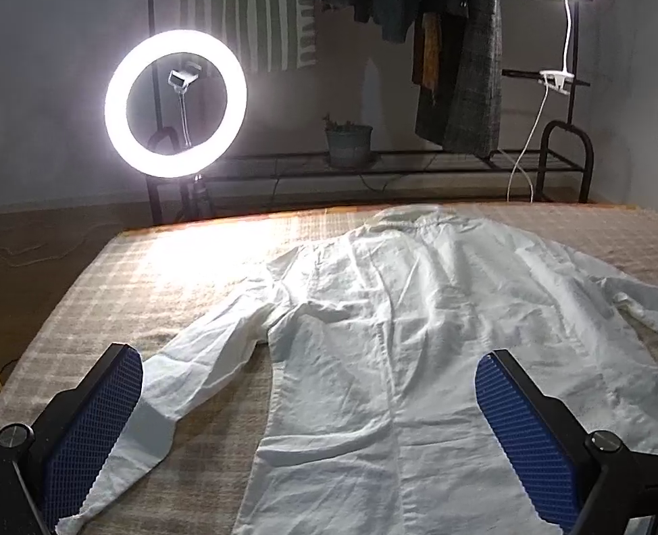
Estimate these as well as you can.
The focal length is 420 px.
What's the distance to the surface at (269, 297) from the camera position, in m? Roughly 0.507 m from the viewpoint.
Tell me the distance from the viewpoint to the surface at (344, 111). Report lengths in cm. Depth: 157.8 cm.
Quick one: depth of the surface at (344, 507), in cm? 27.3 cm from the camera.
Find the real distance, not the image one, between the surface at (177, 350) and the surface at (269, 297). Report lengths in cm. Close to 13.7 cm.
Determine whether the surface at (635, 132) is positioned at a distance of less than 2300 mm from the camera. yes
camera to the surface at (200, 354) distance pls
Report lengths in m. The surface at (200, 354) sits about 0.390 m away.
